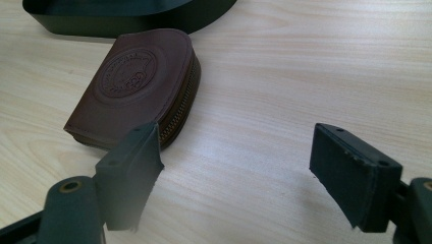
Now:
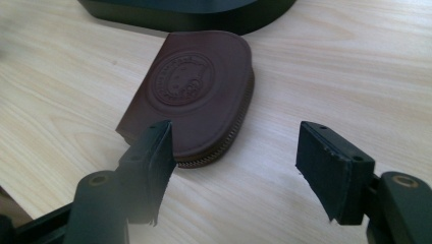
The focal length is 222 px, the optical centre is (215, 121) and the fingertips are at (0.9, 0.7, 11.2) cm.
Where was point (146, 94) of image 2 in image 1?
[93, 91]
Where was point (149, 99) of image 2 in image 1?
[95, 95]
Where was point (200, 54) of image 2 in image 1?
[145, 50]
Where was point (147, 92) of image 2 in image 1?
[94, 89]
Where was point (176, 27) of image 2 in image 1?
[126, 31]
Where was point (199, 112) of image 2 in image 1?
[142, 100]
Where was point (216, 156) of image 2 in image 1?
[162, 141]
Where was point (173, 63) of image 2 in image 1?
[120, 61]
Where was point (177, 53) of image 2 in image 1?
[124, 51]
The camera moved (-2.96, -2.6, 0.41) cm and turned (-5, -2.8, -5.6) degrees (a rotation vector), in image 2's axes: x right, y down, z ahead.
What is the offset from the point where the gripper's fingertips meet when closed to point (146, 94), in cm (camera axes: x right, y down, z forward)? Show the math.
In image 1: (93, 91)
Lens distortion: small
Corrected for the turn = (93, 91) rotated by (5, 2.8, 5.6) degrees = (109, 61)
Parallax in x = 109 - 146 = -37 px
Pixels from centre = 109 - 215 = -106 px
Depth = (focal length · move right - pixels from centre · move ahead) / parallax = (222 · (-2.96) - (-106) · 0.41) / (-37) = (-657.12 - (-43.46)) / (-37) = -613.66 / (-37) = 16.6 cm
Right of the camera = (x - centre x) · depth / focal length = (146 - 215) · 16.6 / 222 = -5.2 cm
Down from the camera = (y - centre y) · depth / focal length = (94 - 121) · 16.6 / 222 = -2.0 cm
From the fingertips = (right, down, depth) - fingertips = (-5.2, -2.0, 16.6) - (0.9, 0.7, 11.2) = (-6.1, -2.7, 5.4) cm
Between the fingers? no
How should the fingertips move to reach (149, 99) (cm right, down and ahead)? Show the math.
In image 1: (95, 95)
Lens distortion: small
Corrected for the turn = (95, 95) rotated by (5, 2.8, 5.6) degrees = (111, 65)
Parallax in x = 111 - 149 = -38 px
Pixels from centre = 111 - 215 = -104 px
Depth = (focal length · move right - pixels from centre · move ahead) / parallax = (222 · (-2.96) - (-104) · 0.41) / (-38) = (-657.12 - (-42.64)) / (-38) = -614.48 / (-38) = 16.2 cm
Right of the camera = (x - centre x) · depth / focal length = (149 - 215) · 16.2 / 222 = -4.8 cm
Down from the camera = (y - centre y) · depth / focal length = (99 - 121) · 16.2 / 222 = -1.6 cm
From the fingertips = (right, down, depth) - fingertips = (-4.8, -1.6, 16.2) - (0.9, 0.7, 11.2) = (-5.7, -2.3, 5.0) cm
Between the fingers? no
